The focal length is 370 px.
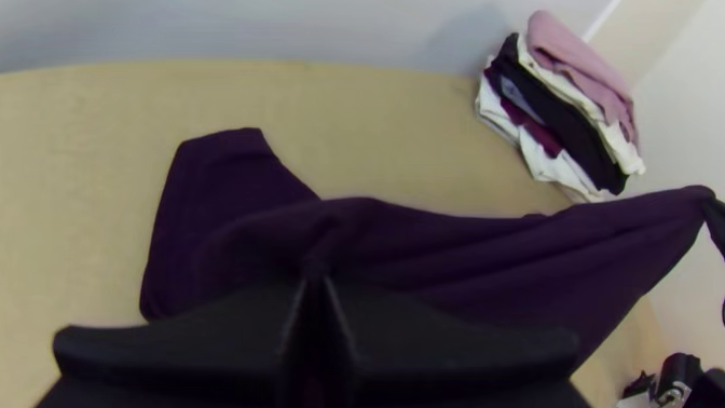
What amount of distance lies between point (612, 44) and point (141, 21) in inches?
47.71

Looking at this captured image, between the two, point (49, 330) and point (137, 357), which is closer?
point (137, 357)

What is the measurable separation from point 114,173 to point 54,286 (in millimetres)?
126

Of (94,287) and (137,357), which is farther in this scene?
(94,287)

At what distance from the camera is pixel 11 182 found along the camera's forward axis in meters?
0.237

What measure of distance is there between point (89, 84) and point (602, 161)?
0.788 metres

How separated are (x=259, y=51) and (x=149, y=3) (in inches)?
7.47

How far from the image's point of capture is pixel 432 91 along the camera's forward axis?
0.577 metres

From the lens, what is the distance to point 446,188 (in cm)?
46.7

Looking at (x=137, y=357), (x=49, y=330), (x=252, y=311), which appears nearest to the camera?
(x=137, y=357)

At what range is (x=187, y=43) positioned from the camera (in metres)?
0.454

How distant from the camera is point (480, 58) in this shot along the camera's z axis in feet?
2.429

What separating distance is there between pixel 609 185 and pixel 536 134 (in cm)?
18.3

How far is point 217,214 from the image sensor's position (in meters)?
0.309

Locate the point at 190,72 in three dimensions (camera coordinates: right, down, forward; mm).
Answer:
(-207, -159, 398)

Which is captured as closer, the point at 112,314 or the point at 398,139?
the point at 112,314

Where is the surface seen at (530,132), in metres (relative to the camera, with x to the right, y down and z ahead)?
(0.293, -0.118, 0.589)

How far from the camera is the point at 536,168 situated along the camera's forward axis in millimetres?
580

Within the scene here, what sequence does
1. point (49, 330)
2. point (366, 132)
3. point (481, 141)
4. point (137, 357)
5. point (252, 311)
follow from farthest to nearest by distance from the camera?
point (481, 141), point (366, 132), point (49, 330), point (252, 311), point (137, 357)

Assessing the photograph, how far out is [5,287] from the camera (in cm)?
19.8

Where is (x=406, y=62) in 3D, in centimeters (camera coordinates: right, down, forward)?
(8.8, -26.8, 67.1)

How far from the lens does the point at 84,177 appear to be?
0.280 meters

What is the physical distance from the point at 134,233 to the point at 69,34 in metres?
0.325
